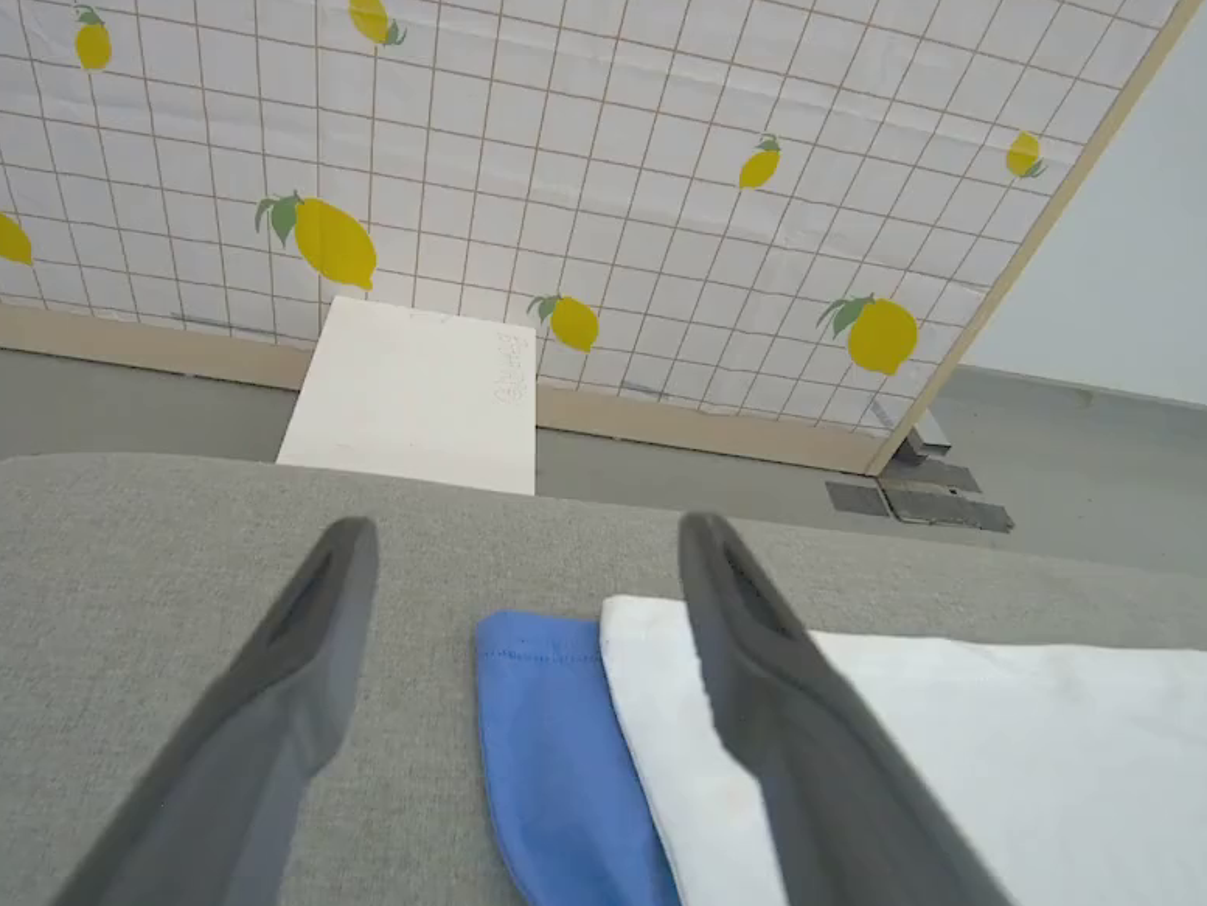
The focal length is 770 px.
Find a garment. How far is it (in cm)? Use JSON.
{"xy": [569, 808], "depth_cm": 24.6}
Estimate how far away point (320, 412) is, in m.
0.703
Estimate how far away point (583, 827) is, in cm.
24.2
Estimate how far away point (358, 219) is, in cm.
75.7
